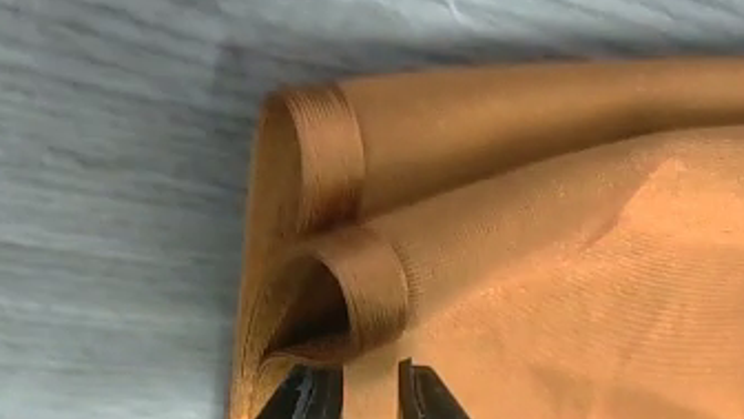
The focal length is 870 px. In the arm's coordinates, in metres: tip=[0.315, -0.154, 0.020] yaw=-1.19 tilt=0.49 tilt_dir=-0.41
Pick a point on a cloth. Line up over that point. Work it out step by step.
Cloth: pixel (729, 278)
Going straight down, the gripper lands at: (360, 371)
Gap right in the image ≈ 0.083 m
Gap up in the image ≈ -0.001 m
Image right, in the arm's axes = (cos(yaw), sin(yaw)) = (cos(-1.19), sin(-1.19)) = (0.372, -0.928)
Image up, in the arm's axes = (-sin(yaw), cos(yaw)) = (0.928, 0.372)
Move = gap right × image right + gap up × image up = 0.083 × (0.372, -0.928) + (-0.001) × (0.928, 0.372) = (0.030, -0.077) m
Target = tip + move = (0.315, -0.154) + (0.030, -0.077) = (0.345, -0.231) m
Length of the move = √(0.030² + (-0.077)²) = 0.083 m
Lined up to begin with (within 0.02 m)? 0.083 ≥ 0.02, so no
